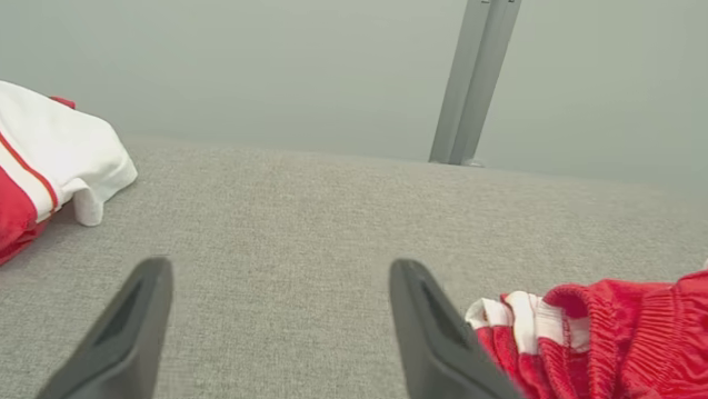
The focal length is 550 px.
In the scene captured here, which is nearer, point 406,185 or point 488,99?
point 406,185

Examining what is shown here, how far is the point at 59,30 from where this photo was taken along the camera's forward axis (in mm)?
702

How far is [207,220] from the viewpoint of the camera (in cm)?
34.1

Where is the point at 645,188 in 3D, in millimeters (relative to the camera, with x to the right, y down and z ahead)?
(255, -8, 526)

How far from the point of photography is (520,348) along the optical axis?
262 millimetres

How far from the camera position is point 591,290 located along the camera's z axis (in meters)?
0.272

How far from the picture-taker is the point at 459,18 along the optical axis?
2.520 ft

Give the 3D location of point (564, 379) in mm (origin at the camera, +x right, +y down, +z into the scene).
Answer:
(89, 77, 243)

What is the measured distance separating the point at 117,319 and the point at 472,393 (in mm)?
56

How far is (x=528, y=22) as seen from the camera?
2.591 ft

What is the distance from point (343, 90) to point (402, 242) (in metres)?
0.478

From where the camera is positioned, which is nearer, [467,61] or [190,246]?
[190,246]

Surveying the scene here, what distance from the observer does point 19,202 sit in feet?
0.884

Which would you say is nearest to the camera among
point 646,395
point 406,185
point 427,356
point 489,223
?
point 427,356

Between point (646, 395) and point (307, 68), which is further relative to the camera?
point (307, 68)

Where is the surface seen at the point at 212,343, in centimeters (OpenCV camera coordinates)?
(-6.6, 6.9, 24.8)

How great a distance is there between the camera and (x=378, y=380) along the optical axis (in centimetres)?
24.7

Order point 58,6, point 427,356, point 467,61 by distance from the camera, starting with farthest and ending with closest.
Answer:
point 467,61 → point 58,6 → point 427,356

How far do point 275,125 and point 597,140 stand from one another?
1.571ft

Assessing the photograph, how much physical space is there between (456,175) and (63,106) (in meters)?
0.321

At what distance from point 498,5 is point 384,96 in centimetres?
18.4

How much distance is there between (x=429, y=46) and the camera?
0.779 m

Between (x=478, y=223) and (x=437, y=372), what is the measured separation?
1.040 feet
